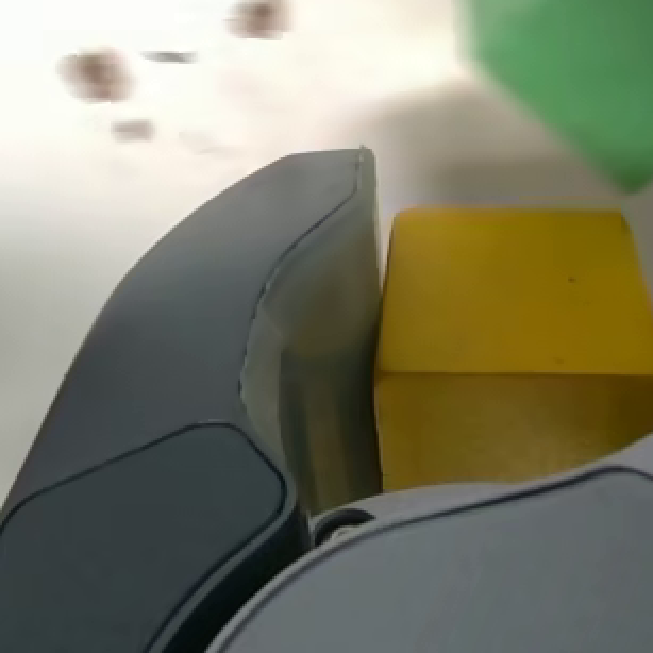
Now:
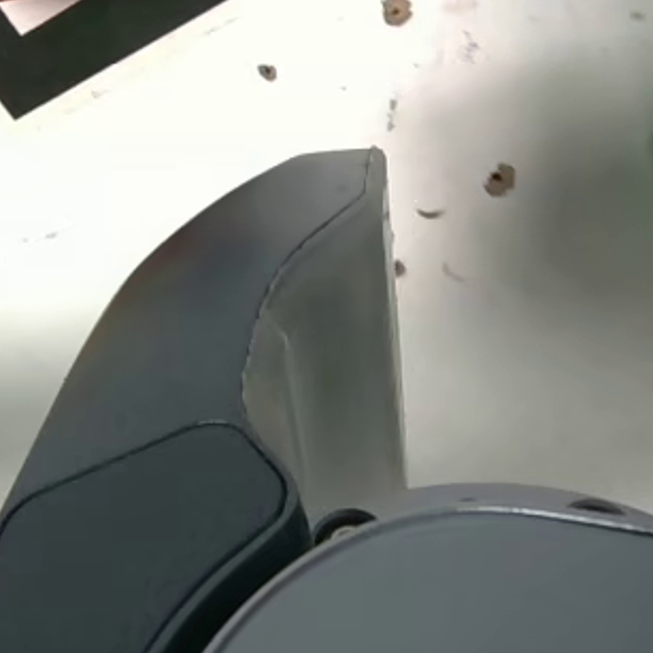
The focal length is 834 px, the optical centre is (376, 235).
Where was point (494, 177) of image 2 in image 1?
[260, 11]
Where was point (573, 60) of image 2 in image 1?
out of view
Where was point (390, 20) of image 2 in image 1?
out of view
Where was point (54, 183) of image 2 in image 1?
out of view
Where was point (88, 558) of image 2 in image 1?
on the gripper
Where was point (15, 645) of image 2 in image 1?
on the gripper
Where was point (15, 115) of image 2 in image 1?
out of view
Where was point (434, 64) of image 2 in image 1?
out of view
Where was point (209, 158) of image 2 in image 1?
out of view
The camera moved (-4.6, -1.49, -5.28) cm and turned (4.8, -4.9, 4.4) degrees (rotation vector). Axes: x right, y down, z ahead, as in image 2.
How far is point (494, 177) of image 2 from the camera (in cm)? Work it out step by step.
Same point in image 1: (260, 11)
Lens distortion: small
Corrected for the turn = (260, 11) rotated by (-4.8, 4.9, -4.4) degrees = (320, 93)
Disparity in x = 320 − 494 = -174 px
Pixels from centre = 320 − 376 = -56 px
Depth = (focal length × move right − pixels from centre × move ahead) / disparity = (834 × (-4.6) − (-56) × (-5.28)) / (-174) = (-3836.4 − 295.68) / (-174) = -4132.08 / (-174) = 23.7 cm
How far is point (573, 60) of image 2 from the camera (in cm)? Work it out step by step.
Same point in image 1: out of view, so can't triangulate
Depth ≈ 21.5 cm
